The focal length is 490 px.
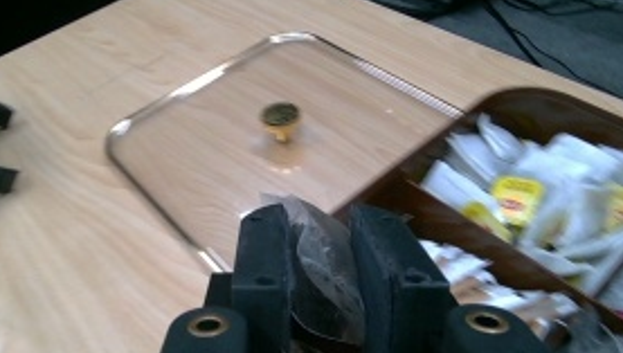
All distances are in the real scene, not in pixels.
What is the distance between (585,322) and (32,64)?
573 millimetres

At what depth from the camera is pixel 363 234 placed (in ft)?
0.31

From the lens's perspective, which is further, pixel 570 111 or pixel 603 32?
pixel 603 32

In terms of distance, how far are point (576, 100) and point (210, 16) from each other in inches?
15.84

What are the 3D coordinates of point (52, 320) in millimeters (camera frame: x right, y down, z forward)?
(-176, 98, 314)

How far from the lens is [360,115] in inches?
17.45

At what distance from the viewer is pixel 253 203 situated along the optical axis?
1.243 feet

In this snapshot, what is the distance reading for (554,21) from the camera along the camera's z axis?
1.68 metres

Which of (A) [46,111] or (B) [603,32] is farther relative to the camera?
(B) [603,32]

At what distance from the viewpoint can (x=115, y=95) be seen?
48.7cm

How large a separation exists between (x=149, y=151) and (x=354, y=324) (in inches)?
14.65

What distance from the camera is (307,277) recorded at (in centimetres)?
9.2

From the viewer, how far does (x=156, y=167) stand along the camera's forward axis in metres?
0.41

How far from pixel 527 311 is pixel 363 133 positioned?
0.705 feet

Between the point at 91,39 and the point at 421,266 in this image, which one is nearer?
the point at 421,266

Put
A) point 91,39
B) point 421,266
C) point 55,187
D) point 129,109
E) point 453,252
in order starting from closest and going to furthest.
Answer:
point 421,266, point 453,252, point 55,187, point 129,109, point 91,39

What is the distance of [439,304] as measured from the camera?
0.246 ft

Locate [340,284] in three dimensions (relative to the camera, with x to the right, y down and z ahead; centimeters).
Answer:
(0.5, 2.0, 9.2)

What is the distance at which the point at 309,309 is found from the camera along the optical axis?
3.60 inches

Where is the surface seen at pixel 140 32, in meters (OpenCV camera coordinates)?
(-0.200, -0.168, 0.568)

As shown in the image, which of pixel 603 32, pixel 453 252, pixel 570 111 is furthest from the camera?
pixel 603 32

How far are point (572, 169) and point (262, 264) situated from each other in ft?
0.95

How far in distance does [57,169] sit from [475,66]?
0.40 m
